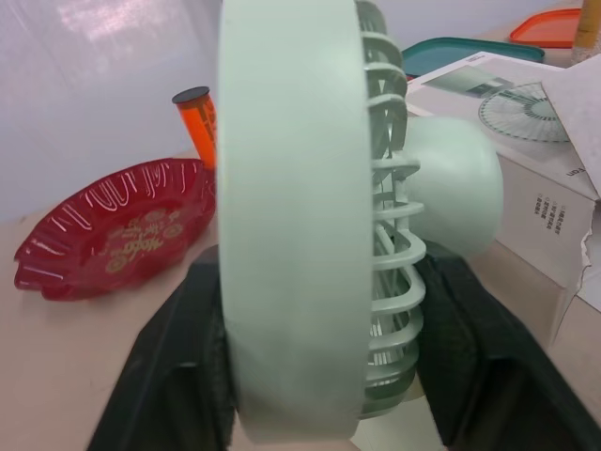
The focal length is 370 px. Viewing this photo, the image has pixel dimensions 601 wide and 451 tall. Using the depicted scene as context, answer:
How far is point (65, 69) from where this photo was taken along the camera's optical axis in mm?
678

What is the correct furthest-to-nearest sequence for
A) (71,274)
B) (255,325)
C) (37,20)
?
(37,20) → (71,274) → (255,325)

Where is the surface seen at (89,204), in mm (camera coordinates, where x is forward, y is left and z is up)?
(531, 305, 29)

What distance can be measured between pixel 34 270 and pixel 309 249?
0.479 m

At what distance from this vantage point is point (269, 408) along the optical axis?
6.7cm

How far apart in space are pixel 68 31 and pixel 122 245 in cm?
46.0

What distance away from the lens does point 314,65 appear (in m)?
0.063

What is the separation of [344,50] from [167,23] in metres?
0.779

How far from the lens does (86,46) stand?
26.61 inches

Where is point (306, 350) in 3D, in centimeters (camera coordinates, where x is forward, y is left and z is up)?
(6.1, -0.1, -2.1)

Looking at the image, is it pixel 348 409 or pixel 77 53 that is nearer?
pixel 348 409

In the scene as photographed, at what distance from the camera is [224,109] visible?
0.198 ft

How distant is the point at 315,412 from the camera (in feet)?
0.222

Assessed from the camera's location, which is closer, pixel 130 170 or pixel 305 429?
pixel 305 429

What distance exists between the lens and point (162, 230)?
1.455ft

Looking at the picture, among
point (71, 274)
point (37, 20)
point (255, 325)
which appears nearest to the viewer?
point (255, 325)

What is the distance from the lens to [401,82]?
0.256 feet

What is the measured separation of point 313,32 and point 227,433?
0.072m

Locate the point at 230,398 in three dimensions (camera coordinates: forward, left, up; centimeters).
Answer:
(6.5, 1.2, -3.1)

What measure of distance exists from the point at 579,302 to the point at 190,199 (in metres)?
0.422

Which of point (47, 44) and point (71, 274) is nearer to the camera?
point (71, 274)

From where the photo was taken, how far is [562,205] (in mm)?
238

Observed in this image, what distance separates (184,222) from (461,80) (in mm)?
349
